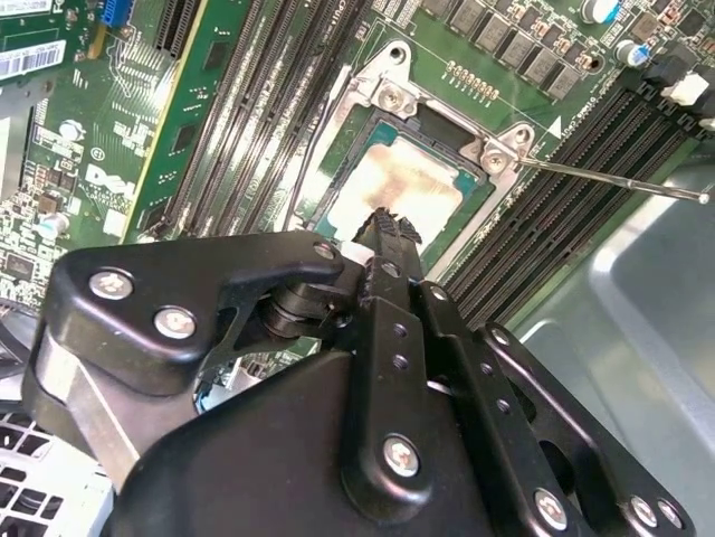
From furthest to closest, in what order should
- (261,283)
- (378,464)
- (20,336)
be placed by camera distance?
(20,336) > (261,283) > (378,464)

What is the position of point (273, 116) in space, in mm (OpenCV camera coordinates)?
(-30, -55, 161)

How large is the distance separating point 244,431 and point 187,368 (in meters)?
0.014

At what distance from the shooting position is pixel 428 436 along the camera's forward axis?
68 millimetres

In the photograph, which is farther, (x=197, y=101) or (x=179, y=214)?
(x=179, y=214)

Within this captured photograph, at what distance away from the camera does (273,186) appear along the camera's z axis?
177mm

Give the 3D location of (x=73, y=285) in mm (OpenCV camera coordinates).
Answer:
(-41, 3, 65)

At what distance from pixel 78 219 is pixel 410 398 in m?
0.175

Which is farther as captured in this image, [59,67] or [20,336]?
[20,336]

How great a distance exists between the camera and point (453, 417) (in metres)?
0.085

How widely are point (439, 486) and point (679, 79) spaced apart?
15.1cm

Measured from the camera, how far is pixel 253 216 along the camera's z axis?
0.605 feet

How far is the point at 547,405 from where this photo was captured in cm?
10.2

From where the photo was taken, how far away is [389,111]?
0.157 m

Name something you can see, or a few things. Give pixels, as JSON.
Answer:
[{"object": "thin locking lever", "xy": [613, 178]}]

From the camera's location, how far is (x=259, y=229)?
18.8 cm

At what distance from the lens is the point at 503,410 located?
0.086 meters

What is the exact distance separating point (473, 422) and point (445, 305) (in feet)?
0.151
